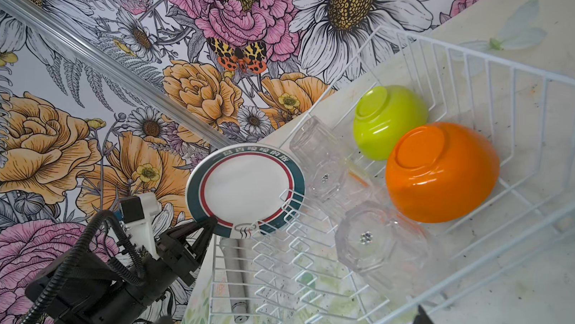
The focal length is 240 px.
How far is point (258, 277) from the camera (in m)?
0.495
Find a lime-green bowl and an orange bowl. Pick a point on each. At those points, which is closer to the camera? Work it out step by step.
Lime-green bowl: pixel (391, 110), depth ≈ 32.1 cm
Orange bowl: pixel (444, 162), depth ≈ 21.9 cm
Depths: 21.9 < 32.1
Closer to the camera: orange bowl
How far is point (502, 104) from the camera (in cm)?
29.2
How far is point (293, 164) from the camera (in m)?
0.365
